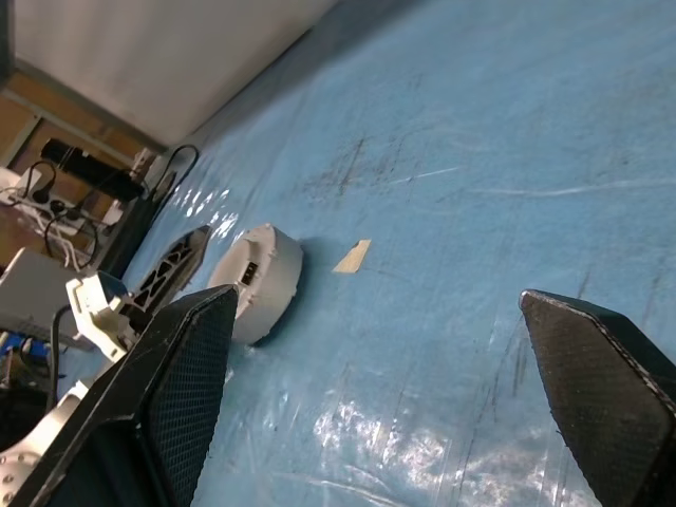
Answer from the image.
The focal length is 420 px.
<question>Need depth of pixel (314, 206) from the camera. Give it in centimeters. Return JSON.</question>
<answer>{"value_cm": 35.2}</answer>
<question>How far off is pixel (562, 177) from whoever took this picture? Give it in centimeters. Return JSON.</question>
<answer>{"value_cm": 18.6}</answer>
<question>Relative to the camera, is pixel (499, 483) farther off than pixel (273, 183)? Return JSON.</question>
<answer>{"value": false}</answer>
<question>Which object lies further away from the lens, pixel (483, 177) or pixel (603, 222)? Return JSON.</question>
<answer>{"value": "pixel (483, 177)"}</answer>
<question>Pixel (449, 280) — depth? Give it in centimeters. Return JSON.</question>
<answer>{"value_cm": 20.7}</answer>
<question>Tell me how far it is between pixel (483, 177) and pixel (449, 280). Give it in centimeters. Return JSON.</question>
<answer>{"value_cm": 6.1}</answer>
